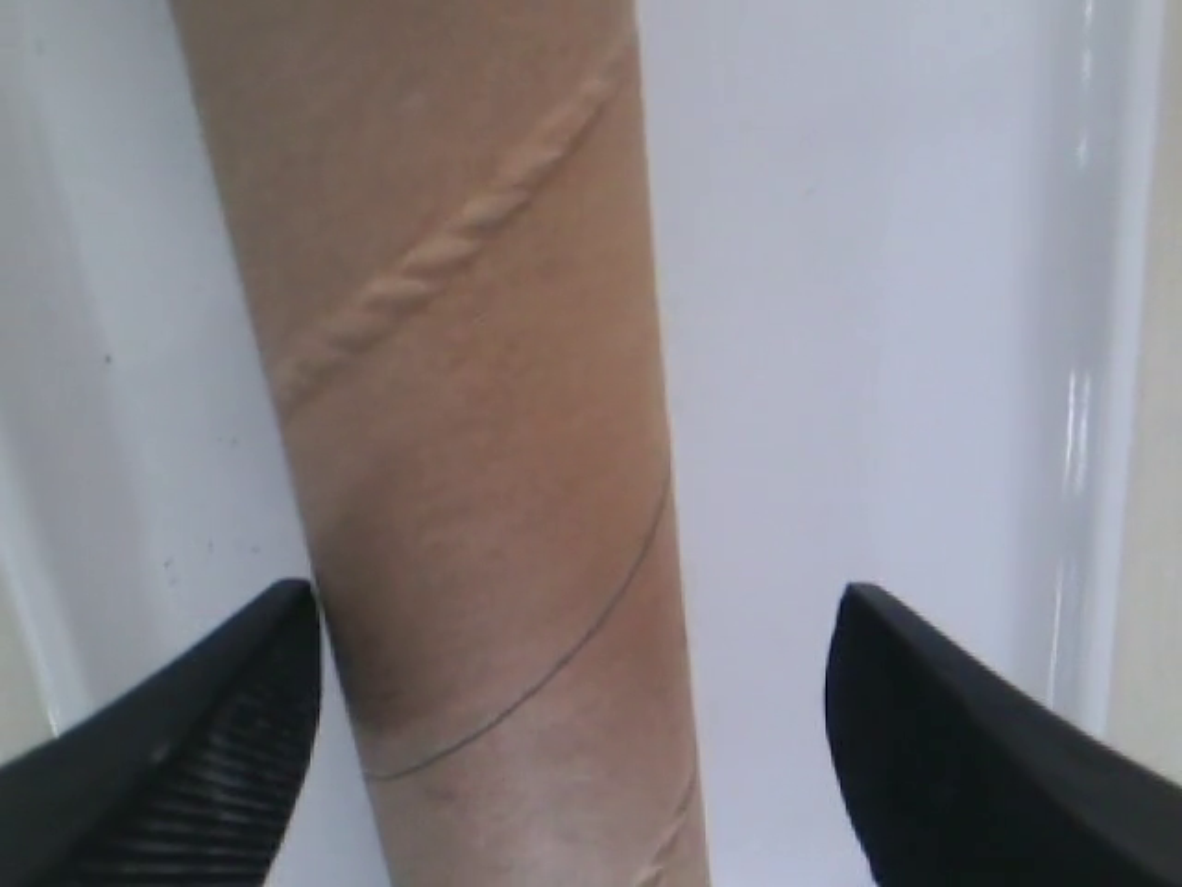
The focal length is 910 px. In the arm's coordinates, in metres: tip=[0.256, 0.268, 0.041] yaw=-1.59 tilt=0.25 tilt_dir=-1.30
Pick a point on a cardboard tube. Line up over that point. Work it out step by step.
Cardboard tube: pixel (429, 161)
Spot straight below the gripper: (584, 648)
Gap right in the image ≈ -0.020 m
Gap up in the image ≈ 0.062 m
Image right, in the arm's axes = (cos(yaw), sin(yaw)) = (cos(-1.59), sin(-1.59)) = (-0.019, -1.000)
Image up, in the arm's axes = (-sin(yaw), cos(yaw)) = (1.000, -0.019)
Move = gap right × image right + gap up × image up = -0.020 × (-0.019, -1.000) + 0.062 × (1.000, -0.019) = (0.062, 0.019) m
Target = tip + move = (0.256, 0.268) + (0.062, 0.019) = (0.318, 0.287) m
Length of the move = √(0.062² + 0.019²) = 0.065 m
Already lined up (within 0.02 m)? 0.065 ≥ 0.02, so no
